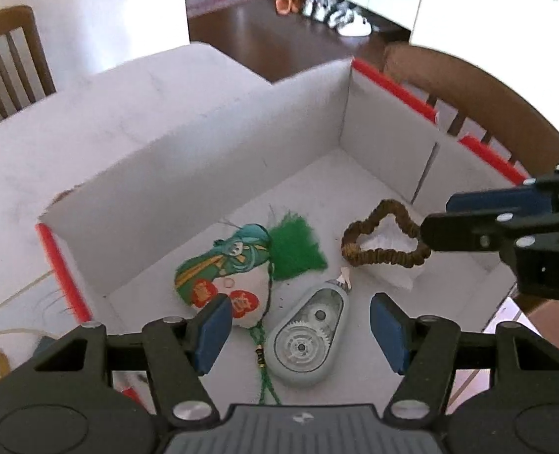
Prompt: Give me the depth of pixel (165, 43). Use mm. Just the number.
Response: 1199

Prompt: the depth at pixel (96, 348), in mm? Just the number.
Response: 82

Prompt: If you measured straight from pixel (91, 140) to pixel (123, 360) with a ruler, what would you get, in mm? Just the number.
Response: 371

